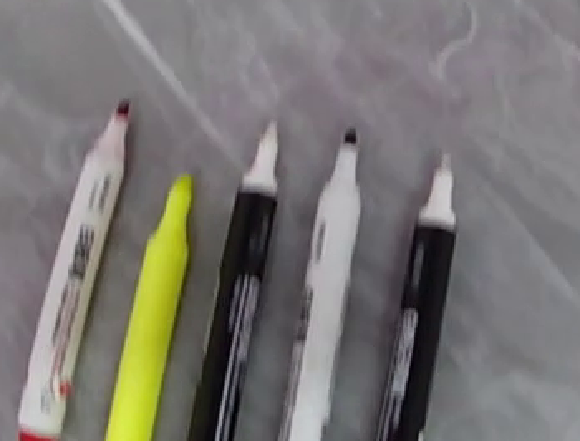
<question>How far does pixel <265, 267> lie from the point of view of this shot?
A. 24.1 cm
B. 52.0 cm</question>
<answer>A.</answer>
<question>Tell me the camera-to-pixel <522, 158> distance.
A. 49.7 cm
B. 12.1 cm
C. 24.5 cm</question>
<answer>C.</answer>
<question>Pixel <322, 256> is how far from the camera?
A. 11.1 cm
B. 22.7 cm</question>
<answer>B.</answer>
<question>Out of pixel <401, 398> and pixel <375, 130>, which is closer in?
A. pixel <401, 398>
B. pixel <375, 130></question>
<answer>A.</answer>
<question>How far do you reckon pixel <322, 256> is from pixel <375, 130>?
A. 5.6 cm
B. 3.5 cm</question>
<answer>A.</answer>
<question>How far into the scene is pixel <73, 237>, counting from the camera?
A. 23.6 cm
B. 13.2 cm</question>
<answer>A.</answer>
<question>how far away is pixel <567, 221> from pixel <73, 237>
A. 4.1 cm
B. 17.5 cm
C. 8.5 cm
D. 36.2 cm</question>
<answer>B.</answer>
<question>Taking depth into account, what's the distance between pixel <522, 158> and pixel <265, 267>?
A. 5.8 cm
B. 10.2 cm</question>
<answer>B.</answer>
